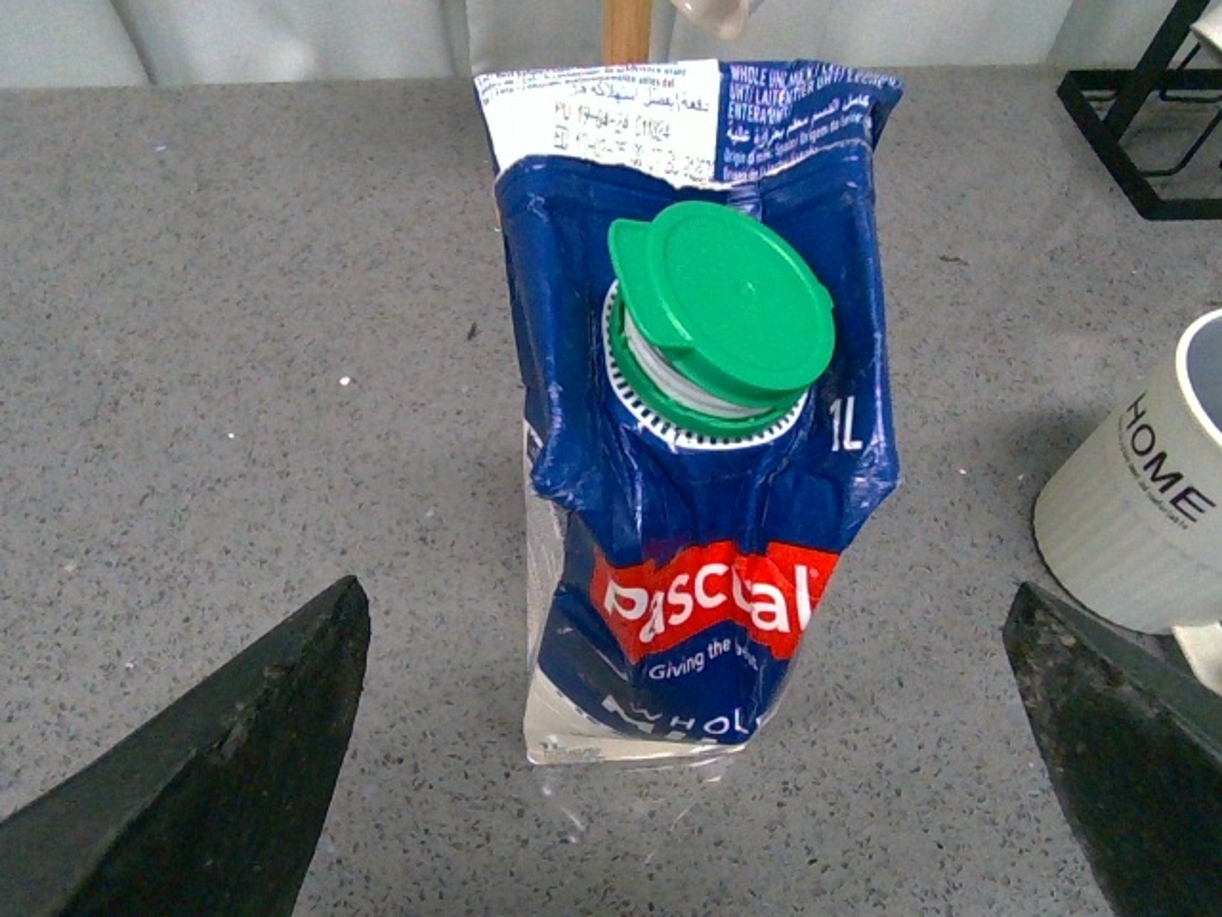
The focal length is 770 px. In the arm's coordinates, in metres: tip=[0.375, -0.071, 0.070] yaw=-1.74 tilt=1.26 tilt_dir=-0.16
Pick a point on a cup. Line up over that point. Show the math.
Cup: pixel (1131, 511)
Where the gripper would land: (675, 680)
Offset right in the image ≈ 0.163 m
Offset up in the image ≈ 0.105 m
Image right, in the arm's axes = (cos(yaw), sin(yaw)) = (cos(-1.74), sin(-1.74)) = (-0.168, -0.986)
Image up, in the arm's axes = (-sin(yaw), cos(yaw)) = (0.986, -0.168)
Move = offset right × image right + offset up × image up = 0.163 × (-0.168, -0.986) + 0.105 × (0.986, -0.168) = (0.076, -0.178) m
New position = tip + move = (0.375, -0.071) + (0.076, -0.178) = (0.451, -0.249) m
Distance to move = √(0.076² + (-0.178)²) = 0.194 m
Lined up before the move (within 0.02 m)? 0.194 ≥ 0.02, so no
